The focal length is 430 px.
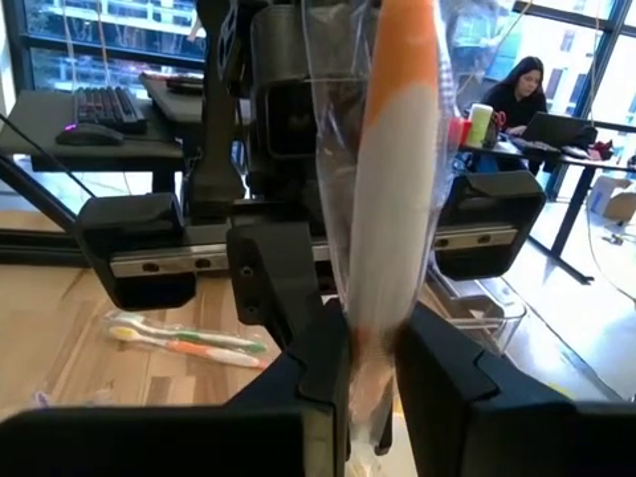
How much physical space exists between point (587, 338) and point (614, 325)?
0.298 metres

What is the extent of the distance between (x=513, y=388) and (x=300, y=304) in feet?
0.303

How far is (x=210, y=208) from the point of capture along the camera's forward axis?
0.609m

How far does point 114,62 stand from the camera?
3193 mm

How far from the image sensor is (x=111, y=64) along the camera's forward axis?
3.193 metres

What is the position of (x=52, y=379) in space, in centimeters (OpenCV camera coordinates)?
(-26.3, 14.0, 43.3)

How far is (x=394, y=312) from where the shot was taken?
0.087 meters

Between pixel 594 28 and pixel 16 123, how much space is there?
407.4cm

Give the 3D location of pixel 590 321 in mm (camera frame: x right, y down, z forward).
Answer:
(1532, 466, 2342)

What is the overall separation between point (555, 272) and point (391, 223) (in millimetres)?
3255

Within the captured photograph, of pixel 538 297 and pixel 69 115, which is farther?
pixel 538 297

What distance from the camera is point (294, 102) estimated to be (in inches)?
6.10

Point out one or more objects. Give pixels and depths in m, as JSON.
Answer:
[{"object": "person", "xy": [525, 86], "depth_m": 2.619}]

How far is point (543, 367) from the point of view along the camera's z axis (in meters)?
1.935

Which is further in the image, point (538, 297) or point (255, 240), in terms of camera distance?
point (538, 297)

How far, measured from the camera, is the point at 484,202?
0.172m

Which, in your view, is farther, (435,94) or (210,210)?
(210,210)

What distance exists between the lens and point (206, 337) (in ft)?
1.697
